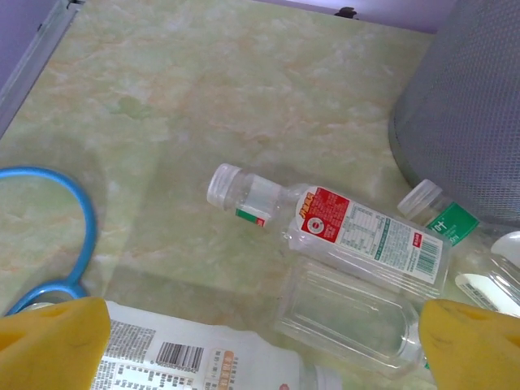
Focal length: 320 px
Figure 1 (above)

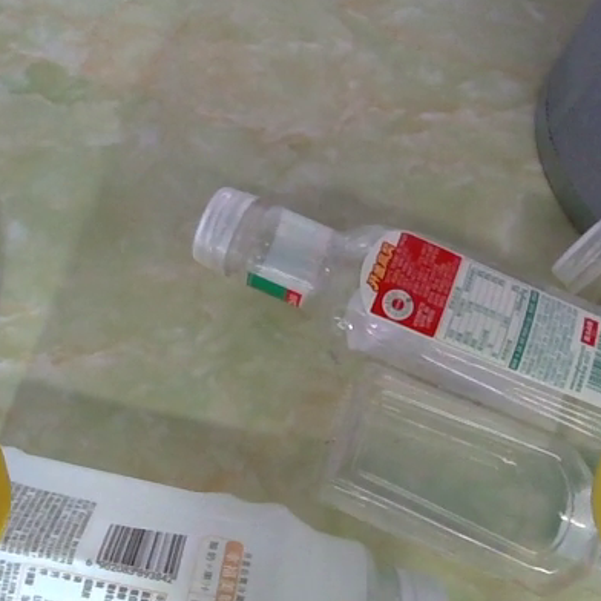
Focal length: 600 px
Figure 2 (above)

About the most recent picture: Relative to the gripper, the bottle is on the right.
